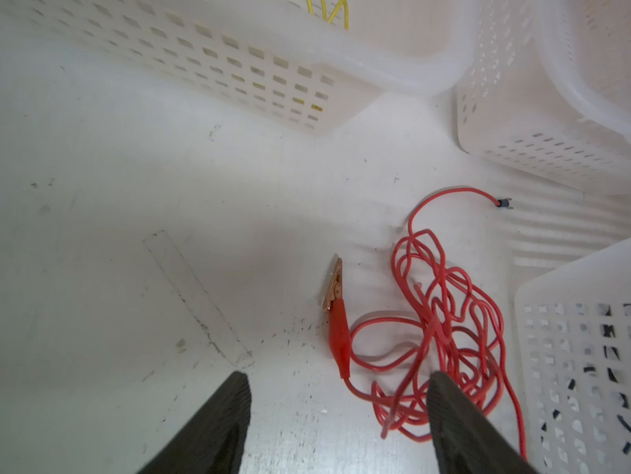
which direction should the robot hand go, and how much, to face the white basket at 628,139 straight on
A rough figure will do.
16 centimeters to the right and 7 centimeters up, roughly.

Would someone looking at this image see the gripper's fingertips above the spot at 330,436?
Yes.

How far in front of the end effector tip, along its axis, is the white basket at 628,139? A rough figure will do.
The white basket at 628,139: 8 centimeters.

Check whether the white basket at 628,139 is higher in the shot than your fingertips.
Yes.

